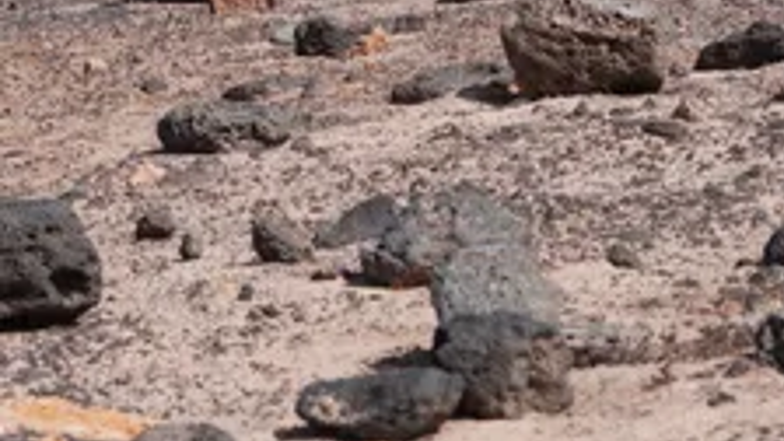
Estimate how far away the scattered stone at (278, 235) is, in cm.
1214.1
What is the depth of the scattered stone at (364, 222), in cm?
1244.5
